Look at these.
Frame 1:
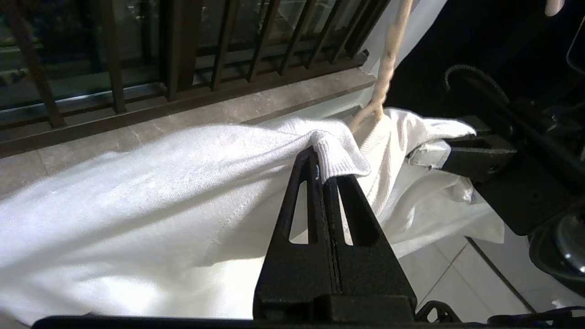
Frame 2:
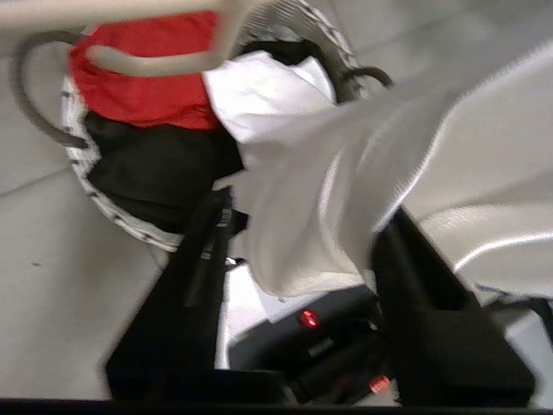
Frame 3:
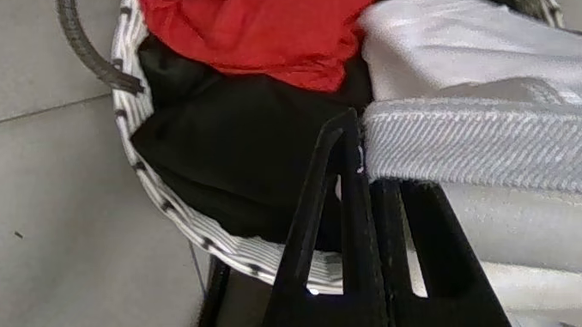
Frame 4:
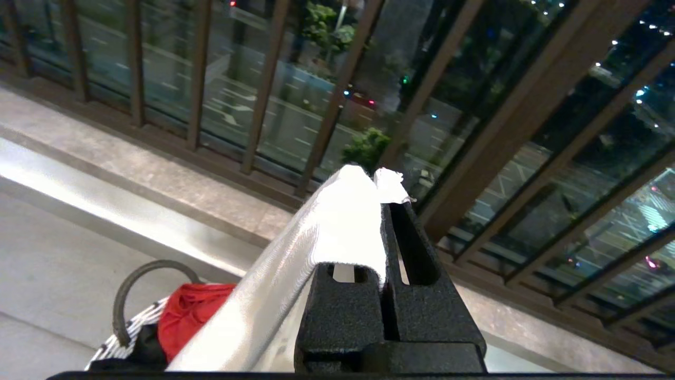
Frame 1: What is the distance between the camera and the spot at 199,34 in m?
around 0.713 m
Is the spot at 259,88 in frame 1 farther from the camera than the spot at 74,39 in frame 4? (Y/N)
Y
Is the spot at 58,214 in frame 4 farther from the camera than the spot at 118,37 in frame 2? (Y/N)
Y
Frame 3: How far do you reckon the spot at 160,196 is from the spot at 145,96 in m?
around 0.086 m
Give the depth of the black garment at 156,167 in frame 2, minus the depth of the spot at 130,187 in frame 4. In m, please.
-0.273 m
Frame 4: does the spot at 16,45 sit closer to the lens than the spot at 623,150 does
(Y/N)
N
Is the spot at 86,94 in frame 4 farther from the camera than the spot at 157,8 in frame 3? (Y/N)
Y
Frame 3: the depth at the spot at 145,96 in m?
around 0.463 m
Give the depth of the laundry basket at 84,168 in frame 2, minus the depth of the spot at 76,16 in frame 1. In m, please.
-0.097 m
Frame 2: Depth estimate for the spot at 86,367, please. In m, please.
around 0.724 m
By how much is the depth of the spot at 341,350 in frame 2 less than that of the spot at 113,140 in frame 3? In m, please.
0.222 m
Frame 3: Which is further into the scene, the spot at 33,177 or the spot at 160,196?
the spot at 33,177
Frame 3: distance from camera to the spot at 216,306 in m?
around 0.763 m
